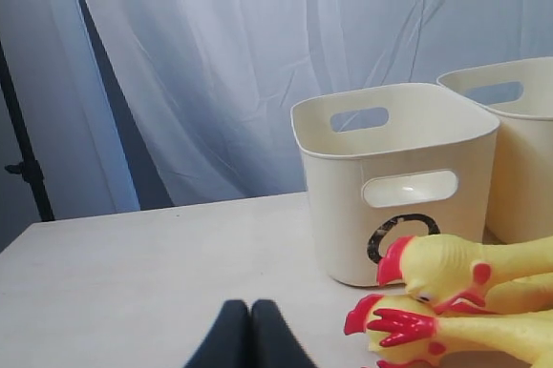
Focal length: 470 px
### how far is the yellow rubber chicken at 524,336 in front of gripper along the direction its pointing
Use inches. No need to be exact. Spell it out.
Six inches.

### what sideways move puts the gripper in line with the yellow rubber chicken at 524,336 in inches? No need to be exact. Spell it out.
Right by seven inches.

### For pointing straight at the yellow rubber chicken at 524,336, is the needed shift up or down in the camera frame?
Down.

